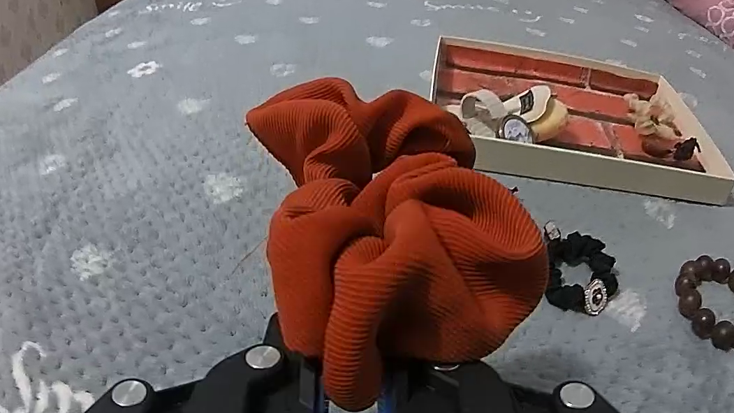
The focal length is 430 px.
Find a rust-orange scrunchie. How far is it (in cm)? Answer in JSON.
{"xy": [423, 259], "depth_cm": 7.6}
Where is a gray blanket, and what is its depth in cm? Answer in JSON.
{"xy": [78, 240], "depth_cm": 28.3}
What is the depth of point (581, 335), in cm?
23.0
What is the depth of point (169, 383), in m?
0.20
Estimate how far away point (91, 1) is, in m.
1.69
